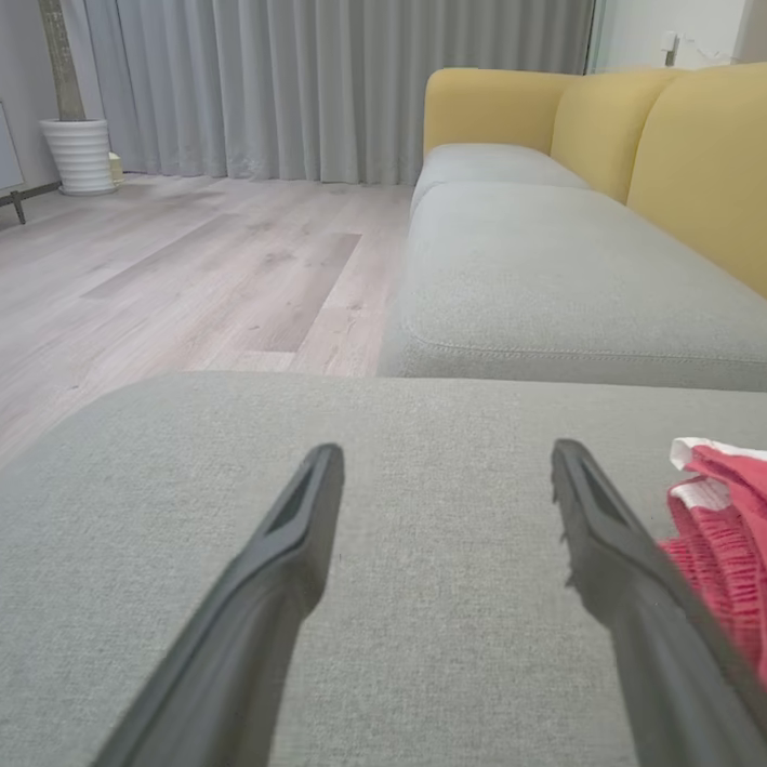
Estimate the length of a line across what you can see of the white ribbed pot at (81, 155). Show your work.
Real size ≈ 27.9 cm
Edge pixels: (54, 159), (108, 152)
Apparent size = √((108 - 54)² + (159 - 152)²) = 54 px
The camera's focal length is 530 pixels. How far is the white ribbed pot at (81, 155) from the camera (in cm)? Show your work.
Depth = focal length × real size / apparent size = 530 × 27.9 / 54 = 273.8 cm
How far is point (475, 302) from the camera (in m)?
0.666
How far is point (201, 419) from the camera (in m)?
0.385
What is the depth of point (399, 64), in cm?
321.4
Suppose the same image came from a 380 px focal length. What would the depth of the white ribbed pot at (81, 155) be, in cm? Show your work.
Depth = focal length × real size / apparent size = 380 × 27.9 / 54 = 196.3 cm
